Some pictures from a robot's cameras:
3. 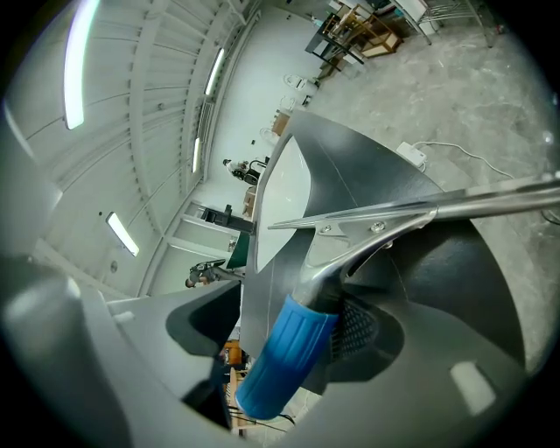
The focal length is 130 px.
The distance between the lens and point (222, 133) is four hundred eleven centimetres.
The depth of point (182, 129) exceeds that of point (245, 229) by two hundred sixteen centimetres.
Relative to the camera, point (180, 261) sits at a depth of three hundred thirty centimetres.
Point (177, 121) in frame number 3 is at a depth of two hundred twenty-six centimetres.
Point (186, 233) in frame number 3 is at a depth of three hundred ninety-two centimetres.
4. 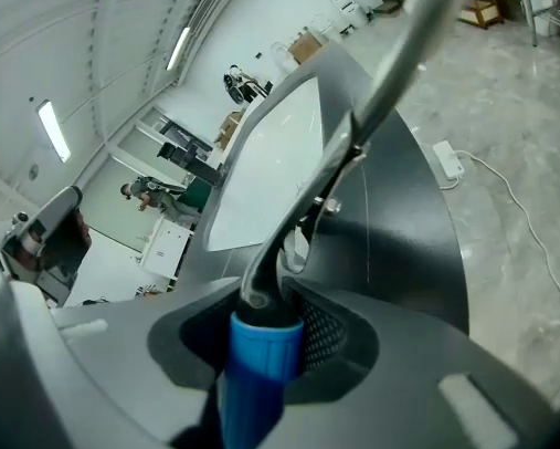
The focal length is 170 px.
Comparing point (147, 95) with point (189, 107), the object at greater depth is point (189, 107).
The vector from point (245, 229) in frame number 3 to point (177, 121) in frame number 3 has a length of three hundred eighty-one centimetres.
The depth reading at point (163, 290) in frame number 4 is three hundred seven centimetres.
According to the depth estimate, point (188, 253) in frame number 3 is three hundred fifty-five centimetres from the camera.
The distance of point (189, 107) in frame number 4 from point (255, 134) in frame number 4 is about five hundred seventy-three centimetres.
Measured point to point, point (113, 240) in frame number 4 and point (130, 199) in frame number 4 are ninety-eight centimetres apart.
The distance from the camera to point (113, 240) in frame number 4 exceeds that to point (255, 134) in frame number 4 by two hundred four centimetres.
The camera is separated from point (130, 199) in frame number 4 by two hundred eighty-six centimetres.
